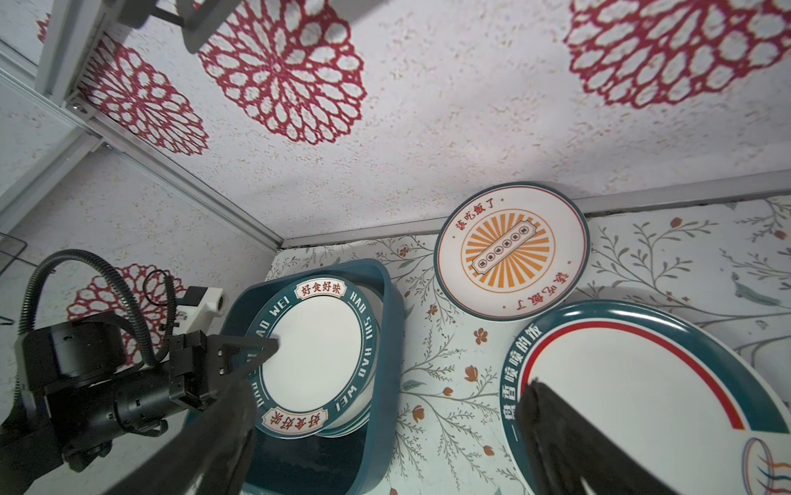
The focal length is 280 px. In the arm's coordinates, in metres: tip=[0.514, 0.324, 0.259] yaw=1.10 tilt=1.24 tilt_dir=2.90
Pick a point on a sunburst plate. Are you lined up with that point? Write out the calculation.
Sunburst plate: at (509, 253)
Spot straight below the gripper: (533, 454)
Gap right in the image: about 0.034 m (measured in the arm's xy plane; from this camera angle, the point appears left of the landing spot)
Gap up in the image: about 0.188 m
Image right, in the arm's axes = (cos(yaw), sin(yaw)) = (cos(1.10), sin(1.10)) = (0.454, 0.891)
Image up, in the arm's axes = (-sin(yaw), cos(yaw)) = (-0.891, 0.454)
Move = gap right * image right + gap up * image up = 0.034 * (0.454, 0.891) + 0.188 * (-0.891, 0.454) = (-0.152, 0.116) m
Goal = tip + move = (0.514, 0.324) + (-0.152, 0.116) = (0.362, 0.440) m
Distance to move = sqrt((-0.152)^2 + 0.116^2) = 0.191 m
Lined up (within 0.02 m)? 0.191 >= 0.02, so no
